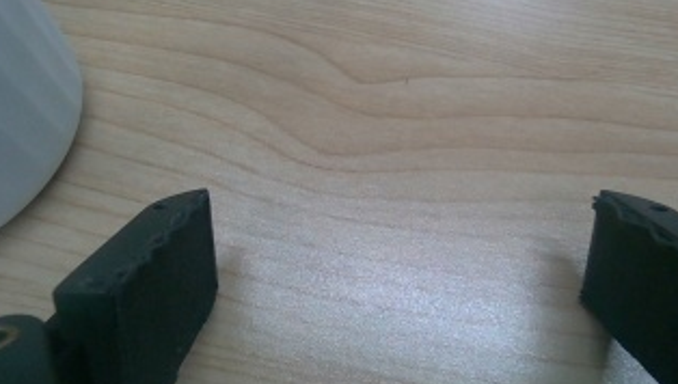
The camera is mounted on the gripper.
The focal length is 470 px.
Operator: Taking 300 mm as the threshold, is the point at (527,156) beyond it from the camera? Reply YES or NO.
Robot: NO
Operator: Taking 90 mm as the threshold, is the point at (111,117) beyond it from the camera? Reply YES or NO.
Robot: YES
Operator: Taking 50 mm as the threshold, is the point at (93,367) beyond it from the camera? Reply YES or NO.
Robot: YES
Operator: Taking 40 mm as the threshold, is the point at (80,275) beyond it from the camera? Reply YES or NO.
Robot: YES
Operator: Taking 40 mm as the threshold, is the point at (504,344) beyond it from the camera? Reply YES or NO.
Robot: YES
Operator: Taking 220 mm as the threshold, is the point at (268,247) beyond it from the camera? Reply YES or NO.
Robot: NO
